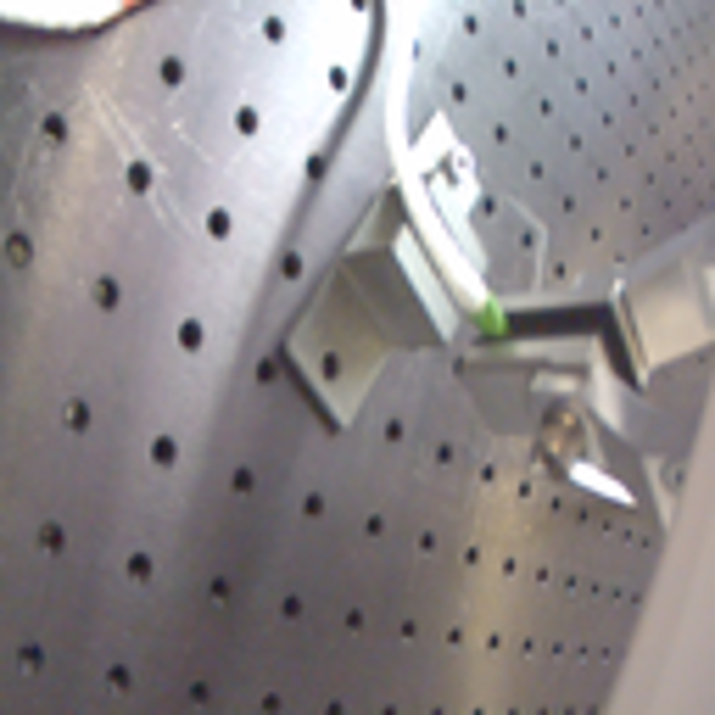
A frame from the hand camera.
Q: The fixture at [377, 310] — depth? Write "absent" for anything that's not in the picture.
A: 7.2 inches
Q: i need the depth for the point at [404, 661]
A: 8.1 inches
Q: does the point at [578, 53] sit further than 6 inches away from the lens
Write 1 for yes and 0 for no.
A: 1
